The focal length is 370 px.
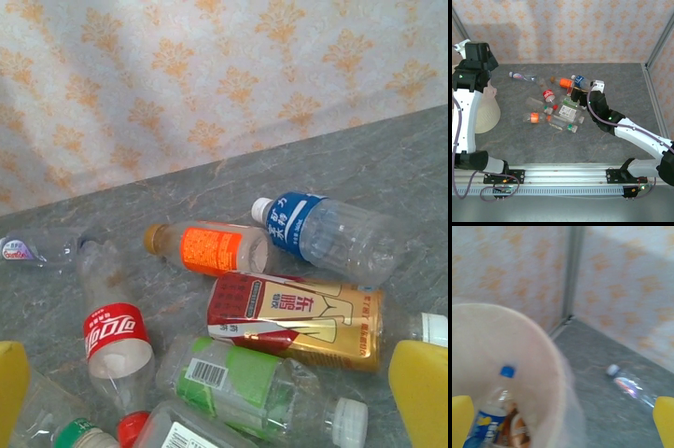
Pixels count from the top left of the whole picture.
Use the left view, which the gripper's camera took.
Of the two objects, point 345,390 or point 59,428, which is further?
point 59,428

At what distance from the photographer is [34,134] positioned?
0.57 m

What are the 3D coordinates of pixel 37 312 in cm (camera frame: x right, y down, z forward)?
(-25.1, 11.9, 47.9)

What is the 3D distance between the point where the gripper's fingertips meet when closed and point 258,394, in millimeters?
195

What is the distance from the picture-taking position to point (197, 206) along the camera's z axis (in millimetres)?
511

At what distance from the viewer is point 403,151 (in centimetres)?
45.1

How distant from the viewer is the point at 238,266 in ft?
1.16

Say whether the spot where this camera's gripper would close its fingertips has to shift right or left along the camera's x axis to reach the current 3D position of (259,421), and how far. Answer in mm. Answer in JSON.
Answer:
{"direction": "right", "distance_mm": 28}

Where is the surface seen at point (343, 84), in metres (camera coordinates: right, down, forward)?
(0.158, -0.185, 0.487)

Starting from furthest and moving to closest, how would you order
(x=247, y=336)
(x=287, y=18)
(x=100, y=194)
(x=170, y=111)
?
(x=100, y=194) > (x=170, y=111) > (x=287, y=18) > (x=247, y=336)

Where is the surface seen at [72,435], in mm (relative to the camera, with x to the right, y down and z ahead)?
(-126, 177, 299)

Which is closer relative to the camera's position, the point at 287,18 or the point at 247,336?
the point at 247,336

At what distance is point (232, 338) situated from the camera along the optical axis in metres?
0.30

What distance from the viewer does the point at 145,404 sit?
313 millimetres

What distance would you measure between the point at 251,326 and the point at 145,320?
0.535ft

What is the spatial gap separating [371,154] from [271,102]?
15.1 cm

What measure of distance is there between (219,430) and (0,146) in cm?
57.1

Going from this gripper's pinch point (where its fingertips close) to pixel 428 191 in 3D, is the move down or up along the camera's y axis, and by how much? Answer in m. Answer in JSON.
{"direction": "up", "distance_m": 0.070}

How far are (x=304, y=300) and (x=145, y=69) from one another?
372 mm

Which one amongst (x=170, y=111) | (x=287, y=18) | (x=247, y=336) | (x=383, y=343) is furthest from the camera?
(x=170, y=111)

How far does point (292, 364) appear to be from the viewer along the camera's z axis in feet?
0.91

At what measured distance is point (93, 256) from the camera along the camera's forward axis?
426 mm

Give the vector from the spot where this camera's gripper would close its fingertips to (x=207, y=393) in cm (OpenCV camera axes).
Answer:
(-0.9, 9.5, 18.4)

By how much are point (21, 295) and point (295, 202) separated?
414 millimetres

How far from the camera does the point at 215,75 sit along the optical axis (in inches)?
19.13

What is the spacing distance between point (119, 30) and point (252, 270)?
0.34 meters

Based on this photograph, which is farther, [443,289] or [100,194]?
[100,194]
